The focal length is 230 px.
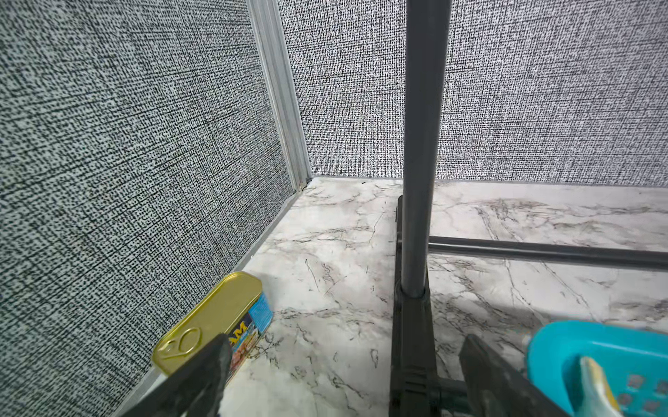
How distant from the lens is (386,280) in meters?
0.275

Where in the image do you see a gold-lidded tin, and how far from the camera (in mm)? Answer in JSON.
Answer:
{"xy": [213, 324], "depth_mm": 207}

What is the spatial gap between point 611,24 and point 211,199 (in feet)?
1.995

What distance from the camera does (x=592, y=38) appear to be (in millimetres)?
329

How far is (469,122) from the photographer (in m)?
0.428

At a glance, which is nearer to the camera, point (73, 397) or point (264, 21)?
point (73, 397)

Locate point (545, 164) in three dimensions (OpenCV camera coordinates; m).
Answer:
(0.365, -0.080, 0.418)

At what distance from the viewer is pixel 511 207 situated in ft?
1.167

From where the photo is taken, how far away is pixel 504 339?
0.213m

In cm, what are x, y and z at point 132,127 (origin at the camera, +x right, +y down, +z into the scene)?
(-23.4, -8.9, 26.1)

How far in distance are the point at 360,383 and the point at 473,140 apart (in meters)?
0.426

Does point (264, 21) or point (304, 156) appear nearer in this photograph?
point (264, 21)

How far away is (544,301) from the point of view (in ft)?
0.773

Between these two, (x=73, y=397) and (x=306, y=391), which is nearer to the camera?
(x=306, y=391)

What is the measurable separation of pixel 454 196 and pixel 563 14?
27.4 cm

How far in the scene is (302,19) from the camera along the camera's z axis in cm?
41.9

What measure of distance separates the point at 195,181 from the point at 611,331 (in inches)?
16.44

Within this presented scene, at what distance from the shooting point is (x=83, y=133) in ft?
0.744
